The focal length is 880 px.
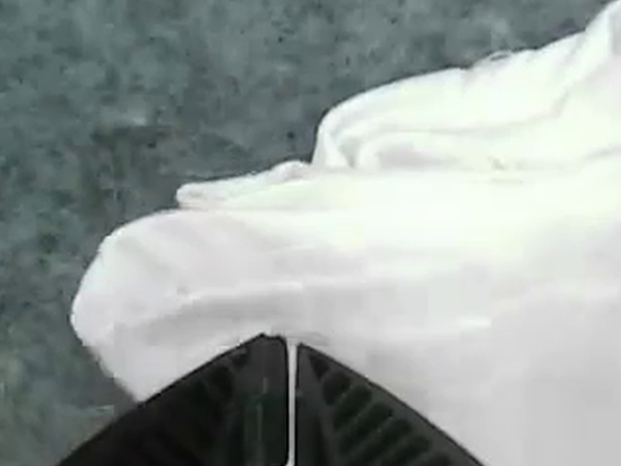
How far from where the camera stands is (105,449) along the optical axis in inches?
4.09

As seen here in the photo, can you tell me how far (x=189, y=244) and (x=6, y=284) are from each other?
0.120ft

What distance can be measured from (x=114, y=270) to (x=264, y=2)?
51mm

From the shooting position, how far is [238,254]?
14.4 centimetres

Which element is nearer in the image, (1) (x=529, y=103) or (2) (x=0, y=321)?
(1) (x=529, y=103)

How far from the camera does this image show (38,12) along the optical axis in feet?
0.464

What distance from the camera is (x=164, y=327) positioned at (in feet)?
0.487

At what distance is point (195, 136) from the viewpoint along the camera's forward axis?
0.149 meters

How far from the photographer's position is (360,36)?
0.143m

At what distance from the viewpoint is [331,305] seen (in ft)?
0.479

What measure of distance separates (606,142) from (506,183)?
0.056 feet

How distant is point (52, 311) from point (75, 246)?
0.044ft

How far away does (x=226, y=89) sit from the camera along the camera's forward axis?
0.480ft

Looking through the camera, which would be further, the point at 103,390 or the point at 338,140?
the point at 103,390

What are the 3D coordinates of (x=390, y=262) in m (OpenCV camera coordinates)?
(0.013, 0.005, 0.144)

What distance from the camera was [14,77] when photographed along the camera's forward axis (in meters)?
0.145

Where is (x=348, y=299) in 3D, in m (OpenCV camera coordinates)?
(0.006, 0.011, 0.146)

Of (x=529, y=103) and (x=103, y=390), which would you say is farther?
(x=103, y=390)

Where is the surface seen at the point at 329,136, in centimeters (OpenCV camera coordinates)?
(0.3, -1.6, 14.4)
